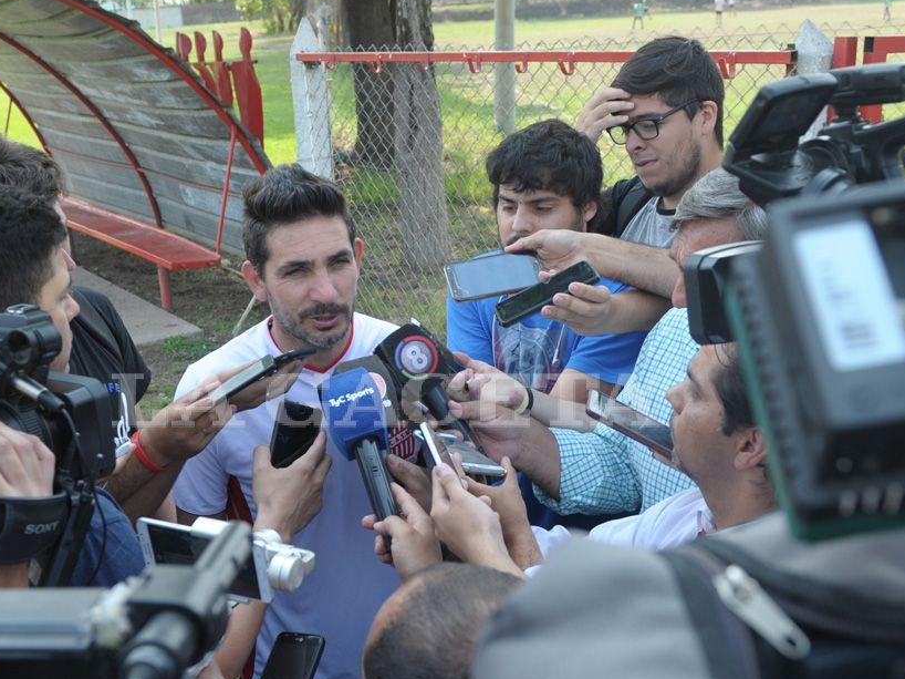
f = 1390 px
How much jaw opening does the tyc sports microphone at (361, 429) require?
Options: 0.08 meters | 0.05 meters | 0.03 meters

0.08 meters

